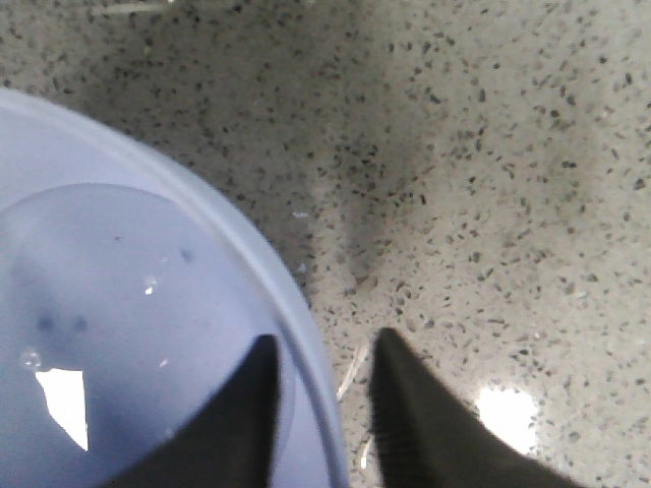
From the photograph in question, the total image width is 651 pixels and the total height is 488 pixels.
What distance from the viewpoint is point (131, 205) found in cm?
14.0

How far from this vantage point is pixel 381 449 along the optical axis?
10.3 centimetres

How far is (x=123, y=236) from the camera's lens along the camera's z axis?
0.466 ft

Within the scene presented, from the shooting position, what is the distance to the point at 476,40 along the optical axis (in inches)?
5.56

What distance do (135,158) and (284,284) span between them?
5.5 centimetres

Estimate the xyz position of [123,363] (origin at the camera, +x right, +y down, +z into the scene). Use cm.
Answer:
(-6.2, 3.9, 15.1)

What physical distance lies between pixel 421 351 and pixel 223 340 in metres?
0.060

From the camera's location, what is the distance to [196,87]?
151 mm

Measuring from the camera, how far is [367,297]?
15.3cm

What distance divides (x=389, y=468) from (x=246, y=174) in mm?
93

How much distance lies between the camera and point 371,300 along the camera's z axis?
153 mm

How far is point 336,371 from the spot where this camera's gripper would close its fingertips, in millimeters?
41

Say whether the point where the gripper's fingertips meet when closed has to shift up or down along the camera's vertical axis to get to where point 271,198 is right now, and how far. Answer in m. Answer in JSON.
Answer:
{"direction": "up", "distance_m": 0.042}

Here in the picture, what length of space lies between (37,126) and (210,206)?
0.045 m

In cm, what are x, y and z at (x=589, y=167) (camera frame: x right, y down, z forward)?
(7.3, -1.9, 14.1)

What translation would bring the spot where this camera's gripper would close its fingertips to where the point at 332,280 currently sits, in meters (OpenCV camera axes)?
(0.000, -0.017, 0.036)

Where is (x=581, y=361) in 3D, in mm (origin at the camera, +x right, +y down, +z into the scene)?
(74, 38, 148)

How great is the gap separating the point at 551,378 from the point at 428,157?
7.5cm

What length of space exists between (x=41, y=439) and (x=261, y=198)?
0.099 meters

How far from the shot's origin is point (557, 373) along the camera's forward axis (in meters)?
0.149

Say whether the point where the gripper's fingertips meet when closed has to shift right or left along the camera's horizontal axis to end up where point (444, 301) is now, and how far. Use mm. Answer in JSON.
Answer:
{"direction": "right", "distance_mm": 34}

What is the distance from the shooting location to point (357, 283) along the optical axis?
0.153m
